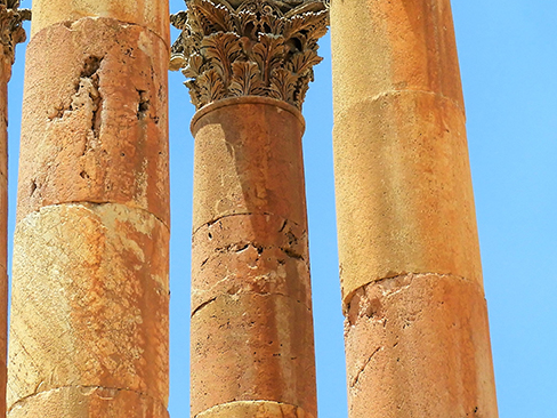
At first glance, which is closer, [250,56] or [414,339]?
[414,339]

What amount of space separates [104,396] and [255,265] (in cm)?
917

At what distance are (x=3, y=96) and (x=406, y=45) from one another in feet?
25.6

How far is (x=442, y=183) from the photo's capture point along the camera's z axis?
66.2 feet

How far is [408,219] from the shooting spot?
783 inches

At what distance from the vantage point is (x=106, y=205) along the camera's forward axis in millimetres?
18054

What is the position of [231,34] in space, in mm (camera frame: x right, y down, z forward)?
(-782, -2879, 27953)

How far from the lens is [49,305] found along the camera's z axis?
17.6 m

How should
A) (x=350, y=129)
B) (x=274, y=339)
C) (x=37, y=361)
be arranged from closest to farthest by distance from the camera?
(x=37, y=361)
(x=350, y=129)
(x=274, y=339)

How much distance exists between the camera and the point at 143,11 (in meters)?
19.4

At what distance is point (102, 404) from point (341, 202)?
15.9ft

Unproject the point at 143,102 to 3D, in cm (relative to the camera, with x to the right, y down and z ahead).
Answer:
(-151, -119, 1893)

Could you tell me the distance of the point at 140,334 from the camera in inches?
695

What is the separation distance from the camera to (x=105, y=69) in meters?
18.8

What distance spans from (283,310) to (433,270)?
21.4 ft

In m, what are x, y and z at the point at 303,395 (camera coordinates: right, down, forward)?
(0.36, 2.78, 25.55)

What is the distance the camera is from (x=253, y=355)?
25.5 m

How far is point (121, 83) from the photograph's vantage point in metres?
18.8

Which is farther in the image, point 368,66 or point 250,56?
point 250,56

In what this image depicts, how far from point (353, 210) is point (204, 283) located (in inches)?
254

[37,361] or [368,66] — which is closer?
[37,361]

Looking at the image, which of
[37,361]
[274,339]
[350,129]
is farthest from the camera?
[274,339]

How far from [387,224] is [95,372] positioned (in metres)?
4.46
